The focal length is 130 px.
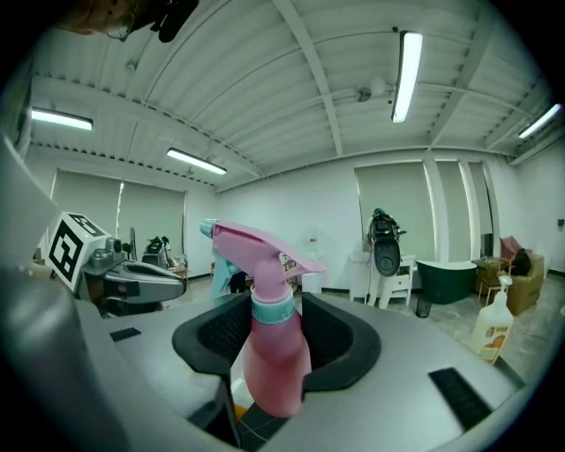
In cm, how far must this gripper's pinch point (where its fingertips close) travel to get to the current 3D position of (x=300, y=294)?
260.4

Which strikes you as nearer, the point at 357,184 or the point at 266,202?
the point at 357,184

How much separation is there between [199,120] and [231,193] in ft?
7.817

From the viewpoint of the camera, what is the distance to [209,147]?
6.149 ft

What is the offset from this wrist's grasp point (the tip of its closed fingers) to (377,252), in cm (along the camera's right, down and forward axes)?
(109.6, 25.0, 122.1)

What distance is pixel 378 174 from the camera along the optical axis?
86.57 inches

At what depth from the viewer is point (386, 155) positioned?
2.083m

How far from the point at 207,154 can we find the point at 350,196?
2.917m

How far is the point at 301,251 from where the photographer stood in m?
2.737

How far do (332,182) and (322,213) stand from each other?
667 mm

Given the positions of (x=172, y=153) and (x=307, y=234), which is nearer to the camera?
(x=172, y=153)

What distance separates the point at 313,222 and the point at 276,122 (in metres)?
1.910

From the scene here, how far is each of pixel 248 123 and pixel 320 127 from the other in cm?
111.5

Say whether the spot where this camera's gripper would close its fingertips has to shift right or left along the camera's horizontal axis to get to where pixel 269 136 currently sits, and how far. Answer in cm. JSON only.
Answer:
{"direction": "left", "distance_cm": 20.4}

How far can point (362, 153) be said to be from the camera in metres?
2.091

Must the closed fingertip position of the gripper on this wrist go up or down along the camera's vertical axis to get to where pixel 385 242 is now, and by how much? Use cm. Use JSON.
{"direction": "down", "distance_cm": 12.6}

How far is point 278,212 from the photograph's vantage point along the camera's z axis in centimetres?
301.2

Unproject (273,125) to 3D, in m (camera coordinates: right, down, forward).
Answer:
(-0.137, -1.531, 1.745)

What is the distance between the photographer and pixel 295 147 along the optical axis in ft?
7.687

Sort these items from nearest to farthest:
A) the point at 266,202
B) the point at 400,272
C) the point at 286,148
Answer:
the point at 400,272 < the point at 286,148 < the point at 266,202

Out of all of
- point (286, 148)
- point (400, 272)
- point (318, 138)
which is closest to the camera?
point (400, 272)

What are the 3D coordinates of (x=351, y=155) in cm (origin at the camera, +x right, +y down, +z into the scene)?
(142.6, -145.2, 237.3)

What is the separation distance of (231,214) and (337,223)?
278.5 cm

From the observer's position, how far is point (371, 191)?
88.85 inches

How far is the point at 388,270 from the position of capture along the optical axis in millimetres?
1218

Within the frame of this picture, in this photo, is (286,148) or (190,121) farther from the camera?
(286,148)

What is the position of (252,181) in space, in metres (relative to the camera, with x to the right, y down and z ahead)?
(-0.803, -1.200, 3.399)
